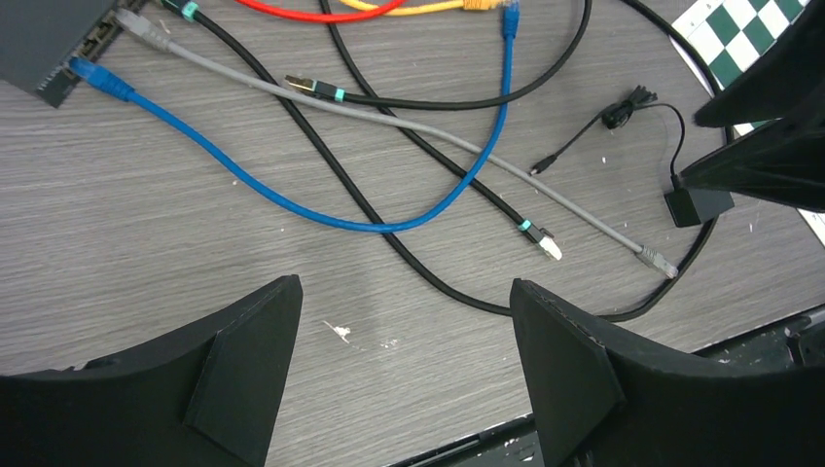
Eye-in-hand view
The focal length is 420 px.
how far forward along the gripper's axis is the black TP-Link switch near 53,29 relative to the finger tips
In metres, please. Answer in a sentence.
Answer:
In the pointing direction, the distance still to close between the jaws and the black TP-Link switch near 53,29 is 0.170 metres.
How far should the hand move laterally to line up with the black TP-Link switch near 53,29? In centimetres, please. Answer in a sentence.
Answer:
Measured left/right from the fingertips, the black TP-Link switch near 53,29 sits 20.9 centimetres left.
